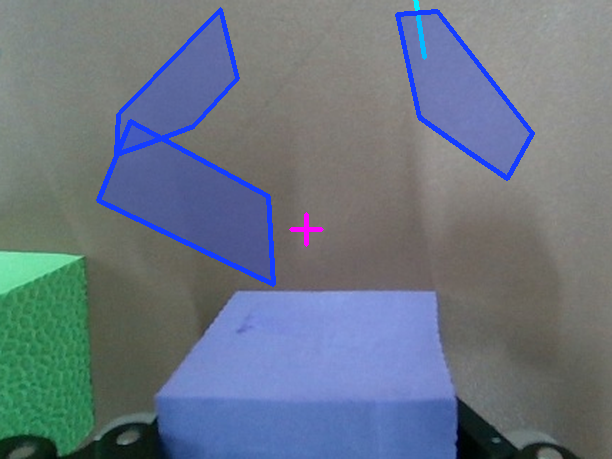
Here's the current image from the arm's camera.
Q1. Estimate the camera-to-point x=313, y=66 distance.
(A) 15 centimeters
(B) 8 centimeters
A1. A

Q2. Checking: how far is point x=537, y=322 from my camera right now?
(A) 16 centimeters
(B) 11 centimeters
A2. A

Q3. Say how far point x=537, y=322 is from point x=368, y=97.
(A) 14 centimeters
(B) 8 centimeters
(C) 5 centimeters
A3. B

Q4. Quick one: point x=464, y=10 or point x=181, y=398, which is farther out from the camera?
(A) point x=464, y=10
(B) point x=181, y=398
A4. A

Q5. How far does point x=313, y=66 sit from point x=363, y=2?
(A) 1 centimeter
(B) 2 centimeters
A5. B

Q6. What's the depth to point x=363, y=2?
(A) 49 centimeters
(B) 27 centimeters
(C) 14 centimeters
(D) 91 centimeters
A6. C

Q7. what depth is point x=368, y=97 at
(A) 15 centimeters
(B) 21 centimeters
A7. A

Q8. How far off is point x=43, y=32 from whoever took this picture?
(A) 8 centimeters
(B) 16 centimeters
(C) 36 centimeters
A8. B

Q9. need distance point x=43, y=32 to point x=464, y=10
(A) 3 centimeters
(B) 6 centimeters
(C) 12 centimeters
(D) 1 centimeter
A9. C

